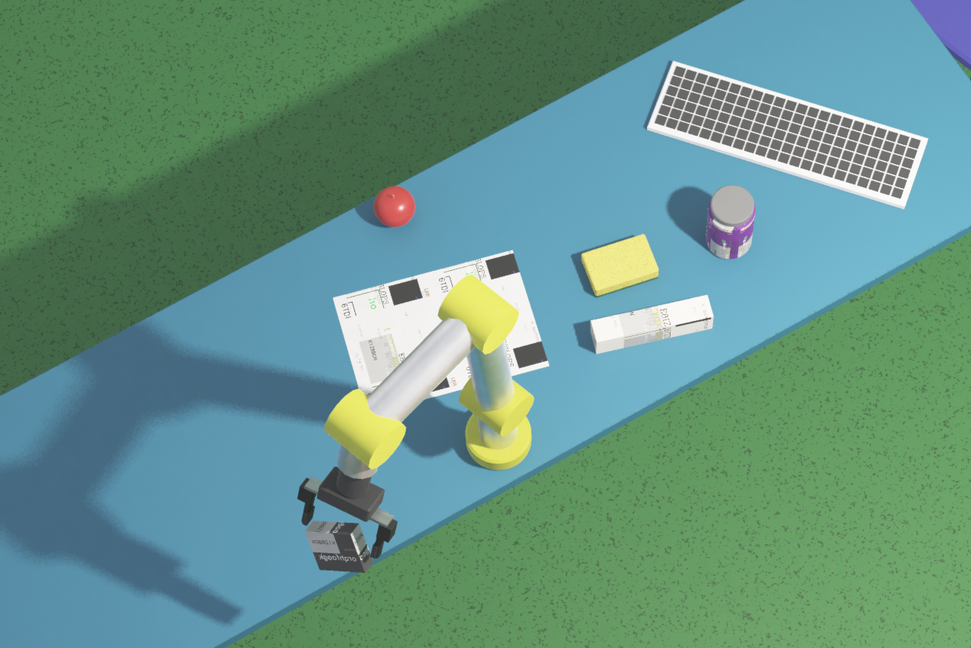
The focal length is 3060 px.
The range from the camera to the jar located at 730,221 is 4.75 m.
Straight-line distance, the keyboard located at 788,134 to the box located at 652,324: 0.42 m.
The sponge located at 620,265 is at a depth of 4.84 m.
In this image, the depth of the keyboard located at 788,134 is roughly 4.94 m.
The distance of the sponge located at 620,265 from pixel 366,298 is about 0.41 m.
